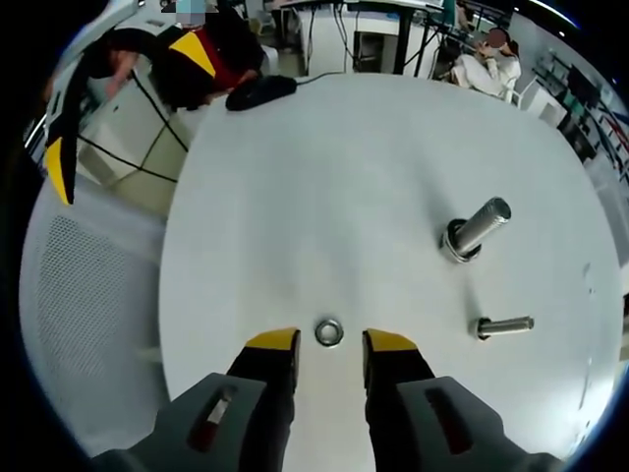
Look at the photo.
Q: For someone opposite the camera, to bring the washer @ [328, 331] closer to the large bolt @ [474, 228], should I say move it to your right or left?
A: Left
Q: If a tracker's offset is estimated x minus true x (rightward positive), and it put the estimate on the large bolt @ [474, 228] when the truth was the washer @ [328, 331], is the offset positive or negative?
A: Positive
